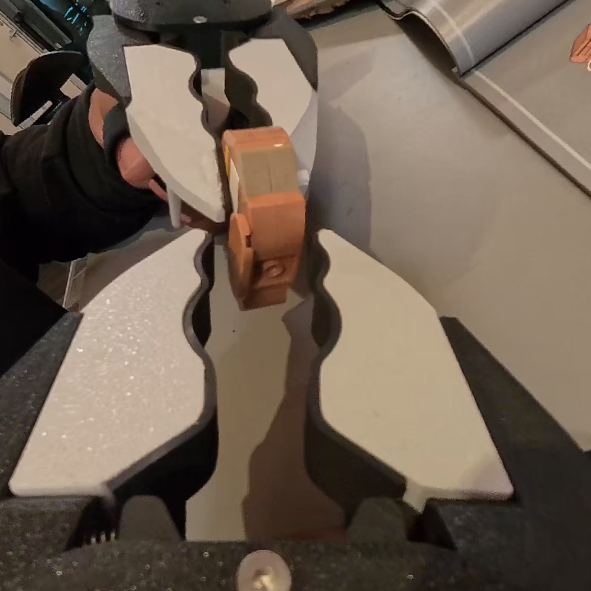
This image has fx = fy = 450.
camera-to-point at (259, 498) distance (inches) = 6.9
the point at (259, 498) / the point at (576, 344) distance (inches) = 4.7
the point at (576, 344) camera depth (inches) = 5.5
